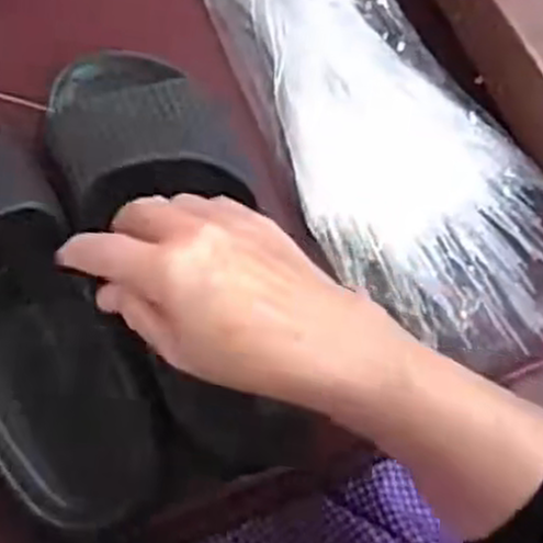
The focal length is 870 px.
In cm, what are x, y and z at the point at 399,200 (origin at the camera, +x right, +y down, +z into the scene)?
(7.6, -4.3, 51.3)

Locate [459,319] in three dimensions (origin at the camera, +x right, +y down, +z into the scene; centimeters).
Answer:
(10.6, 2.7, 49.4)

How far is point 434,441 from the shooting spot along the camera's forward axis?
39.2 cm

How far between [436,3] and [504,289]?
0.671ft

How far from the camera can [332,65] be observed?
0.544 meters

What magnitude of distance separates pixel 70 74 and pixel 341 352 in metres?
0.275

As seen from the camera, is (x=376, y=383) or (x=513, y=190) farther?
(x=513, y=190)

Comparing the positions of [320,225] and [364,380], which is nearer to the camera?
[364,380]

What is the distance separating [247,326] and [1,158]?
0.238m

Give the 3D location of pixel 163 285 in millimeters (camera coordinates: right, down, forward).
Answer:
(-46, 6, 374)

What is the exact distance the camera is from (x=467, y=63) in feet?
1.829

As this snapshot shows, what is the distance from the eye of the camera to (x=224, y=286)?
1.198 feet

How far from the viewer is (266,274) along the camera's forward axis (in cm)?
37.8

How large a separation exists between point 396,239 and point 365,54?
0.423 ft

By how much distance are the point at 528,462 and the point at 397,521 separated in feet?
0.962

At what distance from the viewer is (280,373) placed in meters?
0.379

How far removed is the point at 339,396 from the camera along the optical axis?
15.18 inches

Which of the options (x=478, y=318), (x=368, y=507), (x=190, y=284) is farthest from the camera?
(x=368, y=507)

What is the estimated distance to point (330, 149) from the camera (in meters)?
0.524

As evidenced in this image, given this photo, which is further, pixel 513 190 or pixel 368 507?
pixel 368 507

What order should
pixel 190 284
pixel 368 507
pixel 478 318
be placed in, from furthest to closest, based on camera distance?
pixel 368 507, pixel 478 318, pixel 190 284

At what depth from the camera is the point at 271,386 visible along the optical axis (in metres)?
0.381

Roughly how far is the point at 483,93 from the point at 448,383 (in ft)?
0.755
